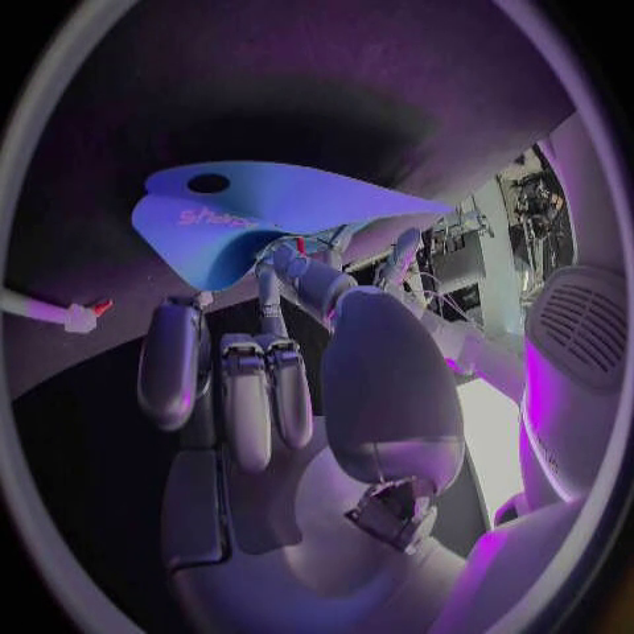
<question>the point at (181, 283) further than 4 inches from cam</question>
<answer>Yes</answer>
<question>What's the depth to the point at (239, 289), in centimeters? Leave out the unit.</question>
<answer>32.2</answer>
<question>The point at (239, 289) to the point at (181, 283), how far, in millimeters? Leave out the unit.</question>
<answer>175</answer>
